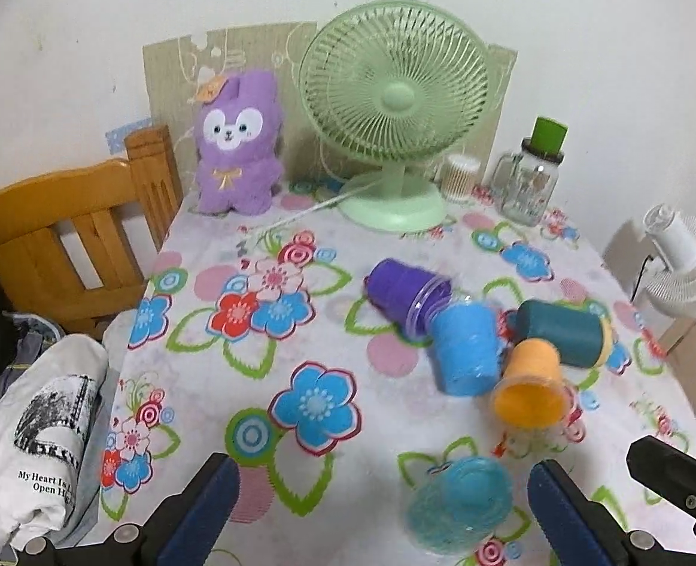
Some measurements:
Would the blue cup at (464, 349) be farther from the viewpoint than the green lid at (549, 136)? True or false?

False.

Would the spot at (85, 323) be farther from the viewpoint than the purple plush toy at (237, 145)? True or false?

True.

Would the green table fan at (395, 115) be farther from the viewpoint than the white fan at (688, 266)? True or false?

False.

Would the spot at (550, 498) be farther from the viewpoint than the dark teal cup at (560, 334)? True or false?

False.

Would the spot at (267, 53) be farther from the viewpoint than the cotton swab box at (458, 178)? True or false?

False.

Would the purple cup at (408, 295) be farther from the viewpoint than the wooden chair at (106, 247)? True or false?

False.

